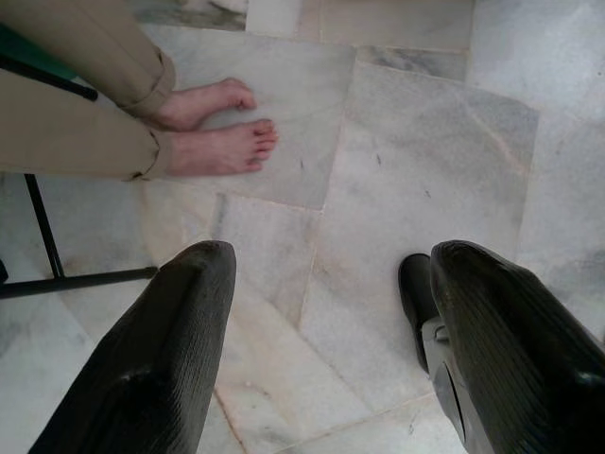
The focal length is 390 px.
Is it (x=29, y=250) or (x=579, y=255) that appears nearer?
(x=579, y=255)

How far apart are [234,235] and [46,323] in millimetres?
490

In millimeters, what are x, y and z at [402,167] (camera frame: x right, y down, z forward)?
(171, -99, 672)

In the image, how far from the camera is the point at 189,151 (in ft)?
2.26

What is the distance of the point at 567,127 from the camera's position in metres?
0.63

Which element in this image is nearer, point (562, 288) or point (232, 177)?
point (562, 288)

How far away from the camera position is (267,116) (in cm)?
73.6

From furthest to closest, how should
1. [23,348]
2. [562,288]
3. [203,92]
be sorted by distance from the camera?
1. [23,348]
2. [203,92]
3. [562,288]

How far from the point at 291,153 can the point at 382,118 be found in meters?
0.18

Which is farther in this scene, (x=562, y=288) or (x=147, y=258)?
(x=147, y=258)

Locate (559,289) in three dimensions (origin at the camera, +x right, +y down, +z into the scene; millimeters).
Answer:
(409, 106, 610)

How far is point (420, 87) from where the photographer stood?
26.82 inches

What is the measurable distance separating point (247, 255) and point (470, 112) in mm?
472

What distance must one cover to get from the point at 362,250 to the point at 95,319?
0.58 metres

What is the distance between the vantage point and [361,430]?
64.7cm

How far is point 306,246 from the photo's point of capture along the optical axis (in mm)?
694

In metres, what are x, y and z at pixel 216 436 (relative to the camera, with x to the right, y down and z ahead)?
(-0.162, 0.392, 0.703)

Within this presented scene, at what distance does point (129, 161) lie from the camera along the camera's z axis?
1.887 feet

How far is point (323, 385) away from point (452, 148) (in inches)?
18.46

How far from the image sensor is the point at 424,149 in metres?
0.67

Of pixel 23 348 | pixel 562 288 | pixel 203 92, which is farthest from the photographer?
pixel 23 348

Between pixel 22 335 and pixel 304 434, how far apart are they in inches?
26.17

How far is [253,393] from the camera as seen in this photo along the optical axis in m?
0.69
